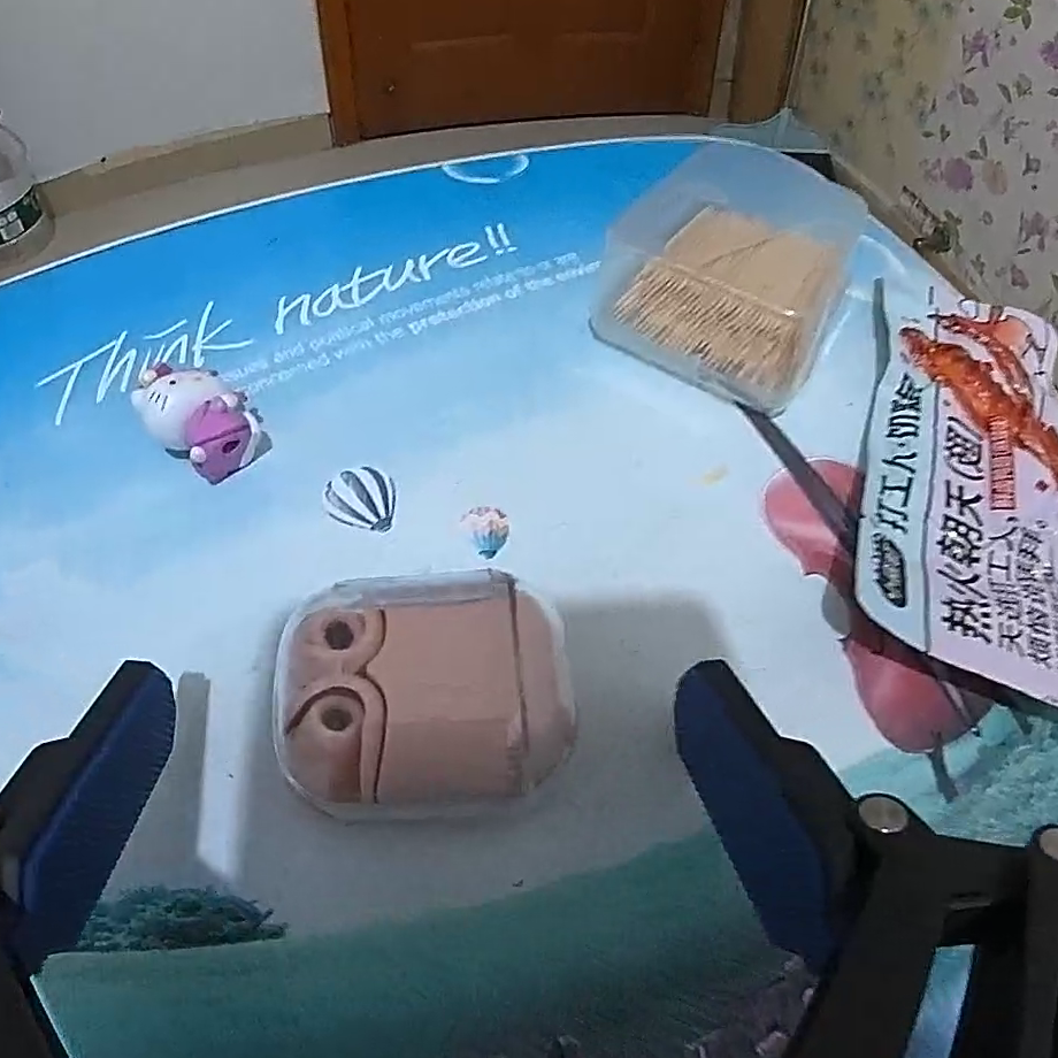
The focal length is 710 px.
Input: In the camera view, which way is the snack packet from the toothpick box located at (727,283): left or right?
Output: right
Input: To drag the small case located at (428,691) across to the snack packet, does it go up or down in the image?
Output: up
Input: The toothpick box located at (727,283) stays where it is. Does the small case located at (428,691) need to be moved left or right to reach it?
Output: right
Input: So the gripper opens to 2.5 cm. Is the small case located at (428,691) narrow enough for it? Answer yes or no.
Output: no
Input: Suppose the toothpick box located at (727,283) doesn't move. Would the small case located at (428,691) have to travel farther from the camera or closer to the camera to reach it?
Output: farther
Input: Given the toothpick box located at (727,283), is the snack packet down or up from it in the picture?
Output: down
